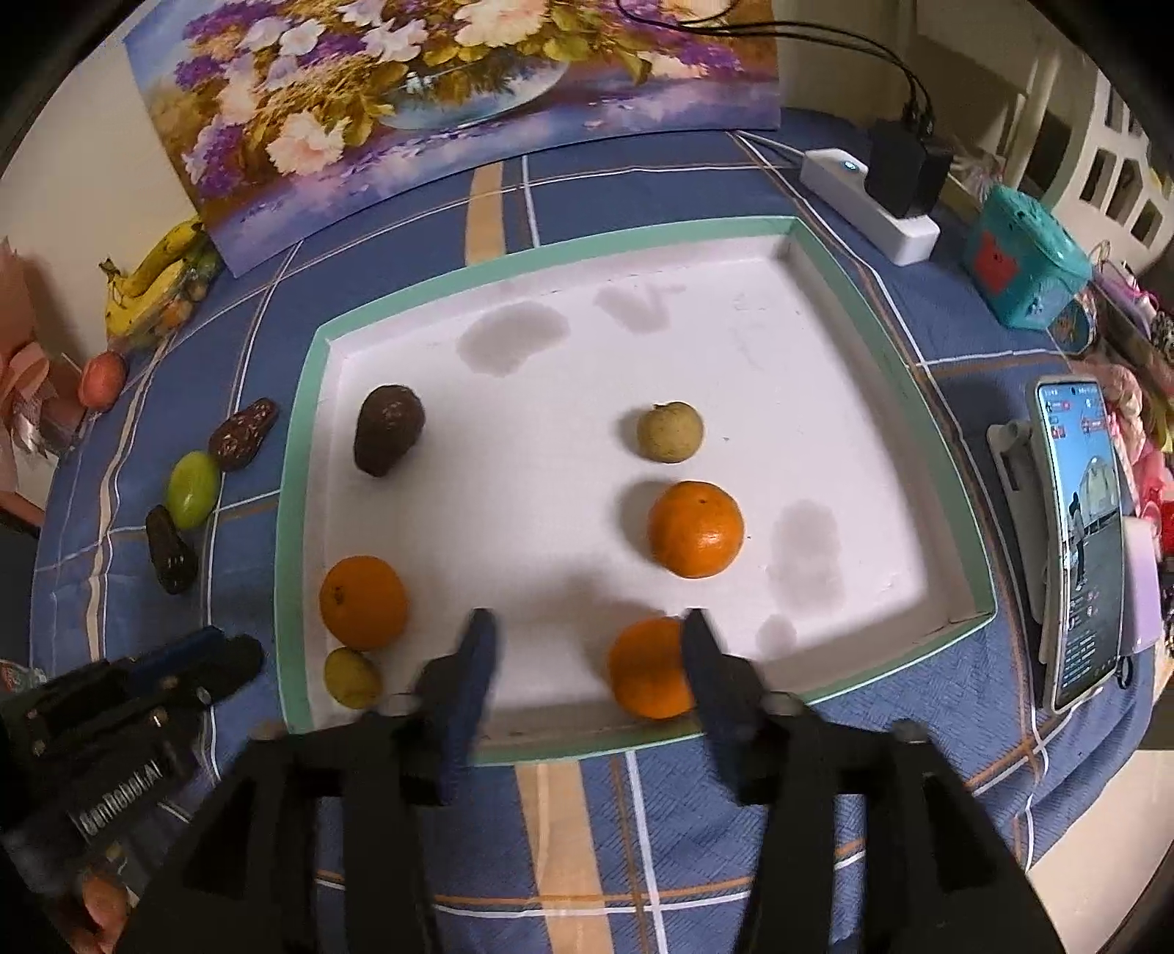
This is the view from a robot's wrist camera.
If this photo were flipped horizontally, left to right, would the tan round fruit at pixel (670, 432) be on the right or left side of the power strip?

right

Which way should the camera turn, right or left, for the dark avocado to leave the frame before whatever is at the centre of the current view does?

right

In image terms, which way, left or right, should the gripper shift to go from the power strip over to the tan round fruit at pixel (670, 432)?

left

With a gradient filter shading the upper part of the frame, which of the small yellow fruit at pixel (352, 676) or the tan round fruit at pixel (670, 432) receives heavier shading?

the tan round fruit

